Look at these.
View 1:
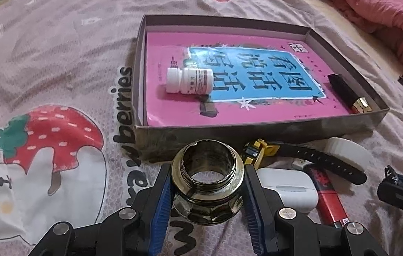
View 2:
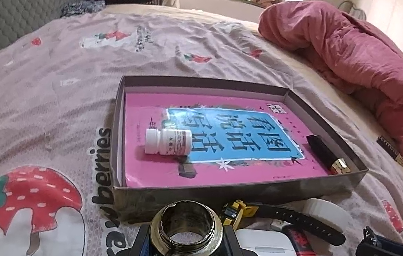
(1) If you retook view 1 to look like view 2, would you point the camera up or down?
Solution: up
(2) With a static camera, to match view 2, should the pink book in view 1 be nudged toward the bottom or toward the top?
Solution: toward the bottom
